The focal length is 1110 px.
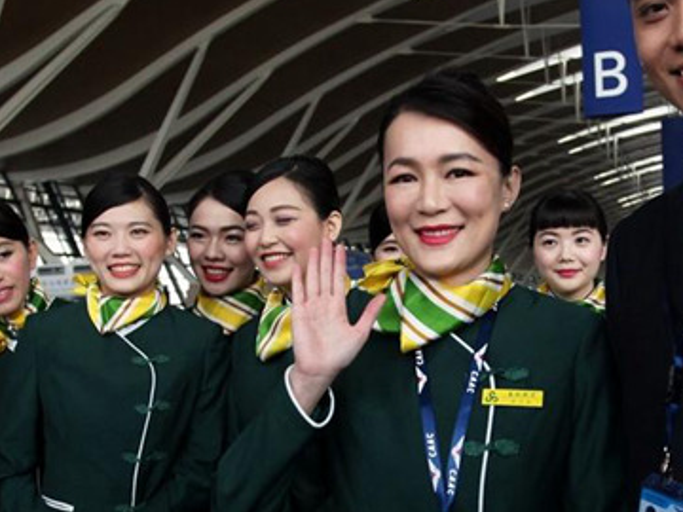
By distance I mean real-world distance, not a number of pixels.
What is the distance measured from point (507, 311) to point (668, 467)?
54 cm

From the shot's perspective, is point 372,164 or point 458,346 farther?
point 372,164

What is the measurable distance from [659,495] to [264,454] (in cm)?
75

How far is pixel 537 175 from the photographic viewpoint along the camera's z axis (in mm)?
53790

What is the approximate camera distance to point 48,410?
337cm

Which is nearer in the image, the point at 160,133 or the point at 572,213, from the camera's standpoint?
the point at 572,213

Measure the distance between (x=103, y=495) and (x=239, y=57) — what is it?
2390 cm

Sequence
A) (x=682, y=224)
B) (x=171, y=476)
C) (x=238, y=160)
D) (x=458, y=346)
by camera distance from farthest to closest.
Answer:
(x=238, y=160) → (x=171, y=476) → (x=458, y=346) → (x=682, y=224)

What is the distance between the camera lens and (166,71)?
25241mm

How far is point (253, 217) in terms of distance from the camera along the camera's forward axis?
11.6 feet

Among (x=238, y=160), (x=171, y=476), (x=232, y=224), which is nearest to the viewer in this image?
(x=171, y=476)

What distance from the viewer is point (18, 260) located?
461 cm

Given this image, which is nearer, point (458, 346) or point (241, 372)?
point (458, 346)

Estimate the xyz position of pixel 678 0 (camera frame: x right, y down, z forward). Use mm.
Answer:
(510, -385, 1691)

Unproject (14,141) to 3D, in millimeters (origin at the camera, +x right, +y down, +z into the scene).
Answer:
(-7117, -2474, 24916)

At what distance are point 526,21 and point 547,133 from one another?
1576cm

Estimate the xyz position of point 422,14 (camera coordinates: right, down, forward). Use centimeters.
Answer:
(202, -597, 2801)

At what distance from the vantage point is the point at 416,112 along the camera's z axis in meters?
2.15

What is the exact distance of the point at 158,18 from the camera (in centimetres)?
2272

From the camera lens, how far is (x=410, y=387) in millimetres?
2158

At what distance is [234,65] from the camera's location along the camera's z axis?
2680 cm

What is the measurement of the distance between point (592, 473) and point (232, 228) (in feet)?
7.87

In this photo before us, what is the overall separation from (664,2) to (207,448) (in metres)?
2.18
